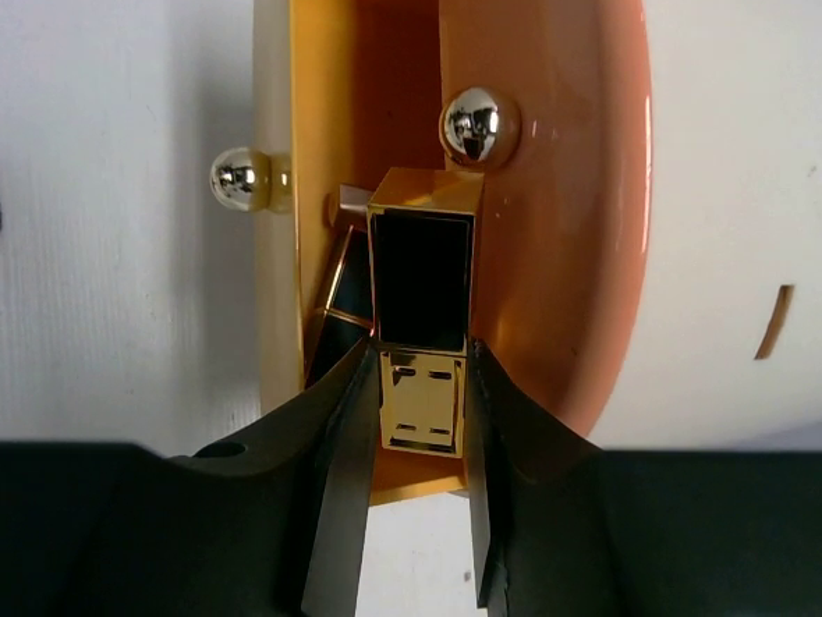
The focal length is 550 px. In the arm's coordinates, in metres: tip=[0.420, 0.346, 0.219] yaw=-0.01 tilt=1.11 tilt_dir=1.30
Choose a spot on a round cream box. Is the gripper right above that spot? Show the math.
Round cream box: at (780, 158)
Going straight down, the gripper lands at: (423, 351)
Offset right in the image ≈ 0.073 m
Offset up in the image ≈ 0.050 m
Image right, in the arm's axes = (cos(yaw), sin(yaw)) = (cos(-0.01), sin(-0.01)) = (1.000, -0.010)
Image up, in the arm's axes = (-sin(yaw), cos(yaw)) = (0.010, 1.000)
Move = offset right * image right + offset up * image up = 0.073 * (1.000, -0.010) + 0.050 * (0.010, 1.000) = (0.073, 0.049) m
Target = tip + move = (0.420, 0.346) + (0.073, 0.049) = (0.493, 0.395) m
Distance to move = sqrt(0.073^2 + 0.049^2) = 0.088 m
Lined up (within 0.02 m)? 0.088 >= 0.02, so no
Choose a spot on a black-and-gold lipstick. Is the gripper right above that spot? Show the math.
Black-and-gold lipstick: at (421, 280)
Going straight down, the gripper lands at: (423, 351)
Offset right in the image ≈ -0.012 m
Offset up in the image ≈ 0.016 m
Image right, in the arm's axes = (cos(yaw), sin(yaw)) = (cos(-0.01), sin(-0.01)) = (1.000, -0.010)
Image up, in the arm's axes = (-sin(yaw), cos(yaw)) = (0.010, 1.000)
Move = offset right * image right + offset up * image up = -0.012 * (1.000, -0.010) + 0.016 * (0.010, 1.000) = (-0.012, 0.016) m
Target = tip + move = (0.420, 0.346) + (-0.012, 0.016) = (0.408, 0.362) m
Distance to move = sqrt((-0.012)^2 + 0.016^2) = 0.02000 m
Lined up (within 0.02 m)? 0.02000 >= 0.02, so no
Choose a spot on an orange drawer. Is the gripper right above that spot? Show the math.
Orange drawer: at (571, 227)
Going straight down, the gripper lands at: (423, 351)
Offset right in the image ≈ 0.021 m
Offset up in the image ≈ 0.029 m
Image right, in the arm's axes = (cos(yaw), sin(yaw)) = (cos(-0.01), sin(-0.01)) = (1.000, -0.010)
Image up, in the arm's axes = (-sin(yaw), cos(yaw)) = (0.010, 1.000)
Move = offset right * image right + offset up * image up = 0.021 * (1.000, -0.010) + 0.029 * (0.010, 1.000) = (0.021, 0.029) m
Target = tip + move = (0.420, 0.346) + (0.021, 0.029) = (0.441, 0.375) m
Distance to move = sqrt(0.021^2 + 0.029^2) = 0.036 m
Lined up (within 0.02 m)? 0.036 >= 0.02, so no
